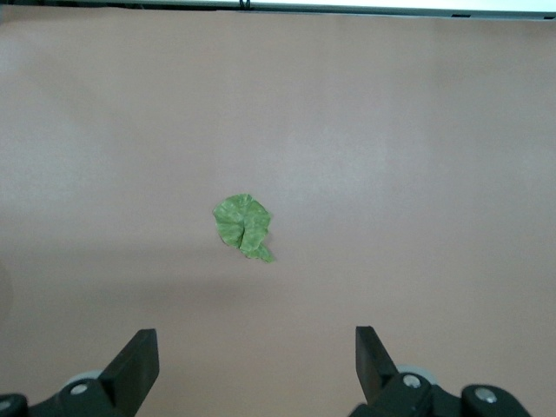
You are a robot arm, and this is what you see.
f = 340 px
In camera coordinates, pixel <440, 133> has a depth of 65.7 cm.
From the look of it, pixel <349, 306> is 66.1 cm from the camera.
Pixel <374, 323> appears at a camera distance of 66.3 cm.
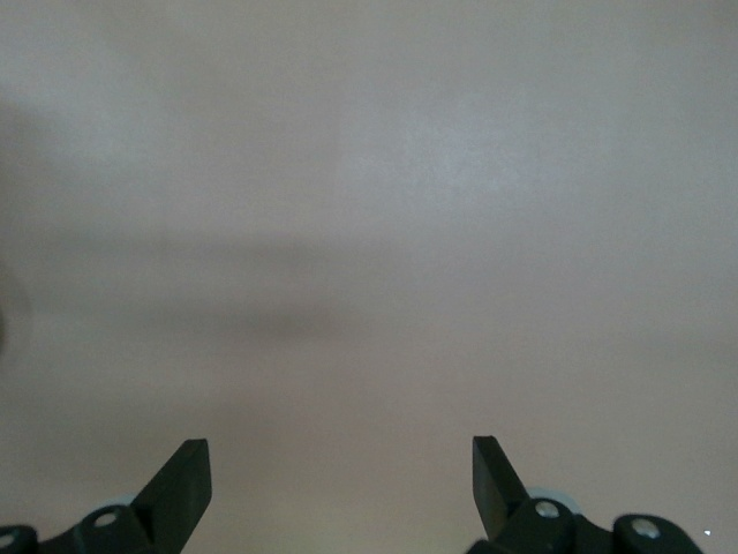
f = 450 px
In camera coordinates, pixel <563, 428> has a depth of 60.6 cm.
From the look of it, pixel <57, 350> is 58.6 cm from the camera.
Pixel <411, 500> appears at a camera distance of 62.6 cm.
